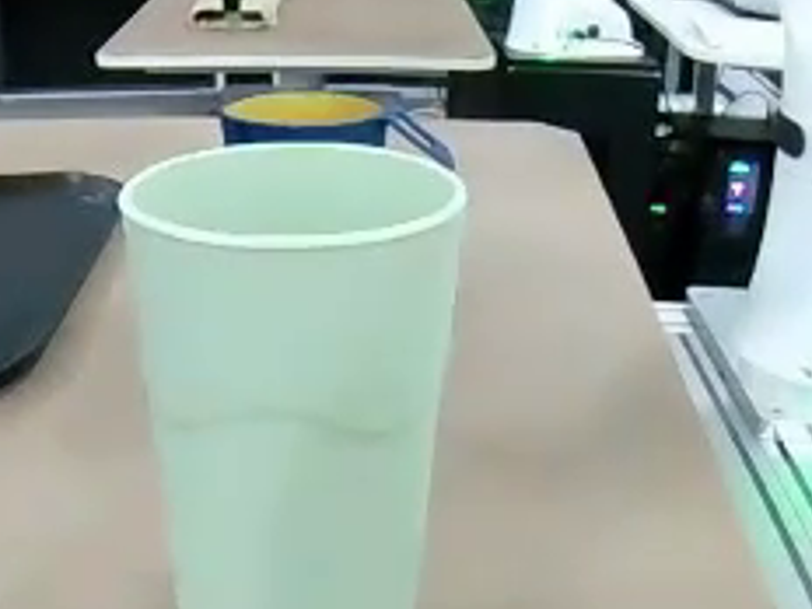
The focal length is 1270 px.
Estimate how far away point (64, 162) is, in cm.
92.7
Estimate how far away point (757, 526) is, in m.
0.728
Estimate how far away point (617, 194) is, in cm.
203.7
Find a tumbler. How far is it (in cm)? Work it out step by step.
Location: (292, 446)
Endpoints: (155, 446), (435, 446)
Span in the image = 435 - 155 = 280 px
True span: about 7.3 cm
Distance = focal length * true span / span in the image = 1270 * 7.3 / 280 = 33.1 cm
